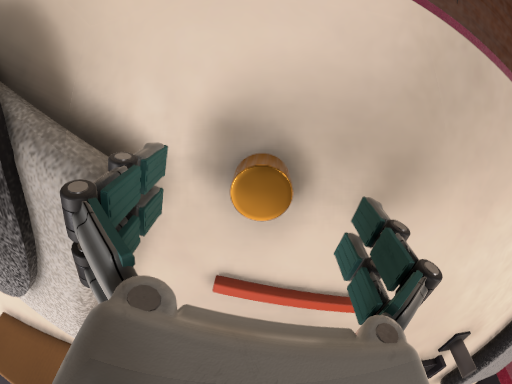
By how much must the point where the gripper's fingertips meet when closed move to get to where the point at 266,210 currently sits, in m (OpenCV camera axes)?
(0.005, 0.005, 0.019)

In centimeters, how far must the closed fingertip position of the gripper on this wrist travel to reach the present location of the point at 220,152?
5.5

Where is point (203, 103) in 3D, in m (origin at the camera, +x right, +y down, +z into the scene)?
(-0.037, -0.062, 0.161)

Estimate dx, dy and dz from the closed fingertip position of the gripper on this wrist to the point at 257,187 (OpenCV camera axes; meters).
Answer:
(-0.001, -0.011, 0.011)

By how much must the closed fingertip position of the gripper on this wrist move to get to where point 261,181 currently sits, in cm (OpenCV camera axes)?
(0.1, -1.5, 0.9)

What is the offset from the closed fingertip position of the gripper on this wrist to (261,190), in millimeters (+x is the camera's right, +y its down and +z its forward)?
(1, -9, 12)

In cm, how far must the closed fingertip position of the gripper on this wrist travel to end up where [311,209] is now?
6.4

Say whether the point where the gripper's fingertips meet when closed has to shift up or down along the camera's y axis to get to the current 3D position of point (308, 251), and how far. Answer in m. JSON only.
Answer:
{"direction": "down", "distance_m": 0.046}

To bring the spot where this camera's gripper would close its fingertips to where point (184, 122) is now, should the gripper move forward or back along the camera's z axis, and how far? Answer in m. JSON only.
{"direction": "forward", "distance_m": 0.019}

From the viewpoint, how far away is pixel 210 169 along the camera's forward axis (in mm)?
183

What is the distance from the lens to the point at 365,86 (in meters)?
0.15

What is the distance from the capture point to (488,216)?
7.67 inches

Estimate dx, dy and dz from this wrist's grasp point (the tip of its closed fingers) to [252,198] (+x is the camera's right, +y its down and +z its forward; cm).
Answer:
(-0.5, -0.4, 1.5)

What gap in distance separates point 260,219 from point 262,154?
1.82 inches

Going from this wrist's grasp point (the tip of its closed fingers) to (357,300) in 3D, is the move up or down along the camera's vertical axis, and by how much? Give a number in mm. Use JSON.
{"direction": "down", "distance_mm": 52}

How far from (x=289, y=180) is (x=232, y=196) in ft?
0.13

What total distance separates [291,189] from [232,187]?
0.04m

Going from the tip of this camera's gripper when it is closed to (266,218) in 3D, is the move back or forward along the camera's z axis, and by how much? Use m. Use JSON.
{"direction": "forward", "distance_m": 0.021}

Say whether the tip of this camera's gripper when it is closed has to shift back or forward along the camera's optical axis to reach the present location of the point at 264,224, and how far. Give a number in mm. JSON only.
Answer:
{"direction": "forward", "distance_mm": 55}

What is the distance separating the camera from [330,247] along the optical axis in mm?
213
